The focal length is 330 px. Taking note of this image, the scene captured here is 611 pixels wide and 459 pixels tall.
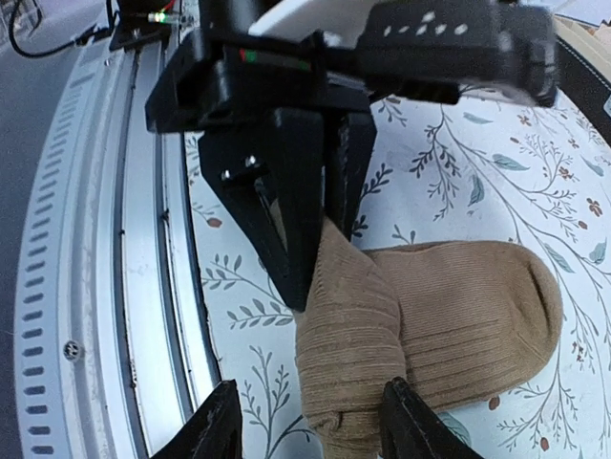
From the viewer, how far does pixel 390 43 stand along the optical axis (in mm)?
69

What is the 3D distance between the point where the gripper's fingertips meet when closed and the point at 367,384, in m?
0.018

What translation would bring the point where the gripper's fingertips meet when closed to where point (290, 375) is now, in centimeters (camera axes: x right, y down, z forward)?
(-0.9, 1.3, 4.2)

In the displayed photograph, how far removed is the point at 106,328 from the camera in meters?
0.141

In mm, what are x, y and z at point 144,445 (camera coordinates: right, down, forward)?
(-76, 101, 115)

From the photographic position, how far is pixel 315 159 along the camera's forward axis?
111 mm

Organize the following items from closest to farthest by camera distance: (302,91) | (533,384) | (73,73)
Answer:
(302,91), (533,384), (73,73)

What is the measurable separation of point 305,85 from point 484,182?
143 millimetres

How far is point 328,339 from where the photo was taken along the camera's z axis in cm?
10.5

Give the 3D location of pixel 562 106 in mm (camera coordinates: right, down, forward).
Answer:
(255, -120, 240)

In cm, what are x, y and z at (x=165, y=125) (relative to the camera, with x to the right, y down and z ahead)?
(-5.5, -3.9, 11.4)

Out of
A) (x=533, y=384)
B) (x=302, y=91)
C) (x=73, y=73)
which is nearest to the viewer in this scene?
(x=302, y=91)

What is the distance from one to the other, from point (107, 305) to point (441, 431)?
0.532ft

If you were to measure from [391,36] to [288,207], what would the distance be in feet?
0.213

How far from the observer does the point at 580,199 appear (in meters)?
0.184

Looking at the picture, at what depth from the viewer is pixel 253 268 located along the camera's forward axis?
160 mm

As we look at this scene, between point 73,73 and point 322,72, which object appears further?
point 73,73

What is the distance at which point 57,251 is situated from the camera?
0.161 m

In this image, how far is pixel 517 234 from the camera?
17.0 centimetres

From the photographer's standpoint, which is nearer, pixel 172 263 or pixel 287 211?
pixel 287 211

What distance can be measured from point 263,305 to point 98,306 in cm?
9.1

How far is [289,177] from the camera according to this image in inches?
4.17

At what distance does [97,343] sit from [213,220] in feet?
0.304

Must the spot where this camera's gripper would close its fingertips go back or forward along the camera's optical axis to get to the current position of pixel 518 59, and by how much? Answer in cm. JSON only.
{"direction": "back", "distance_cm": 4.4}

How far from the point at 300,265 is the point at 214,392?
57 mm

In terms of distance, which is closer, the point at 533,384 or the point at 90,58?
the point at 533,384

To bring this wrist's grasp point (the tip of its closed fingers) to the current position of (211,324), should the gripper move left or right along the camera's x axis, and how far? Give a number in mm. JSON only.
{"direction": "left", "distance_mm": 47}
